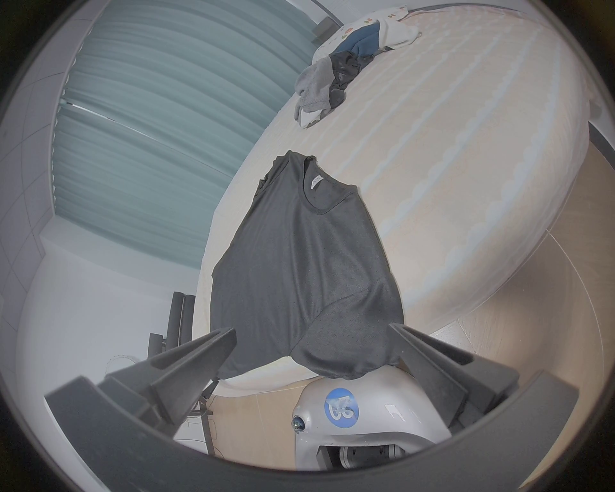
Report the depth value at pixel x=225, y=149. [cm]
137.0 cm
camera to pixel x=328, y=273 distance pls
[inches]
8.5 in
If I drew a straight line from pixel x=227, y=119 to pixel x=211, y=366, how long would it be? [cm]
177.6 cm
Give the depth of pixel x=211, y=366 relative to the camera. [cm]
6.3 cm
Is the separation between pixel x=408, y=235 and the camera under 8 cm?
no
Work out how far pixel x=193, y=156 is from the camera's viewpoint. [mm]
1309 mm
